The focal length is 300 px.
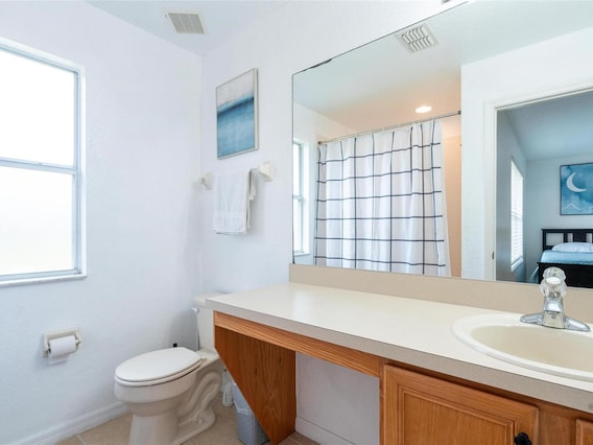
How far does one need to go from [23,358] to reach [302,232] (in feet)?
5.33

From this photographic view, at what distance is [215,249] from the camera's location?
2.28 meters

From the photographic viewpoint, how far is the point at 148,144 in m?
2.12

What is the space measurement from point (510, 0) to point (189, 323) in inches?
103

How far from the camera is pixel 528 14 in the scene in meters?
1.04

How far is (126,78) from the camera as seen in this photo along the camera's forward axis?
6.59ft

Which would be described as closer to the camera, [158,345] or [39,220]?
[39,220]

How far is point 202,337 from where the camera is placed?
2050 mm

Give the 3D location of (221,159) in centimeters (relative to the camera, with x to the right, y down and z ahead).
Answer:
(-55, -47, 222)

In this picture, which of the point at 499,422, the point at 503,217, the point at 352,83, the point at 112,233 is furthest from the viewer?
the point at 112,233

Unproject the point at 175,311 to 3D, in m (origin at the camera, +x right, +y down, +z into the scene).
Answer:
(-0.90, 0.67, 2.24)

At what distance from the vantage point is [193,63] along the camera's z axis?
7.77ft

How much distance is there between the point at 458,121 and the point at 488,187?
0.99 feet

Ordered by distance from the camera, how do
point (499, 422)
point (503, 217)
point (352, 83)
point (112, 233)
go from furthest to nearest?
1. point (112, 233)
2. point (352, 83)
3. point (503, 217)
4. point (499, 422)

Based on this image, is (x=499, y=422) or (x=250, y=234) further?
(x=250, y=234)

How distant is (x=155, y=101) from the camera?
2.15 metres

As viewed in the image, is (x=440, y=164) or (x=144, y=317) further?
(x=144, y=317)

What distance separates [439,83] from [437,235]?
26.1 inches

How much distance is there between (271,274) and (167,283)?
0.86 meters

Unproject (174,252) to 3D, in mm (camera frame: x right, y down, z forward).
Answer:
(-911, 223, 2249)

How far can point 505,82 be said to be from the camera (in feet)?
3.58

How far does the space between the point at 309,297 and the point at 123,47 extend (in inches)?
80.0

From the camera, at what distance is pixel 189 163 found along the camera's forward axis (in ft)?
7.72
